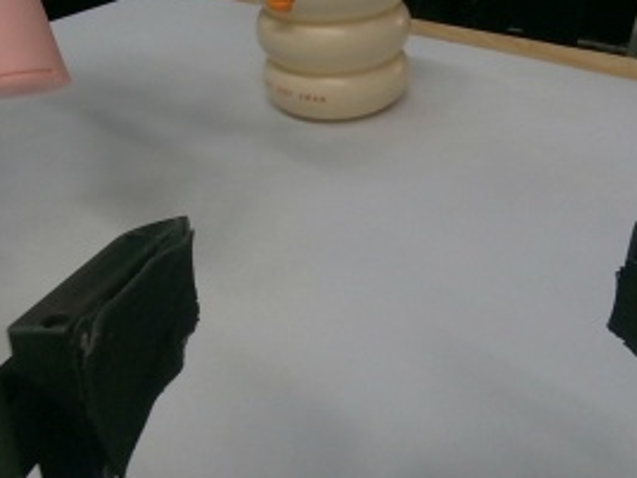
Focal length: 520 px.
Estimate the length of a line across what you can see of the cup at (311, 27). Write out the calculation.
True span ≈ 9.5 cm
Endpoints: (257, 27), (410, 27)
Span in pixels = 410 − 257 = 153 px
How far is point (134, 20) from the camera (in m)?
0.542
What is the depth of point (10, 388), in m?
0.063
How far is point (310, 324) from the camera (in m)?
0.210
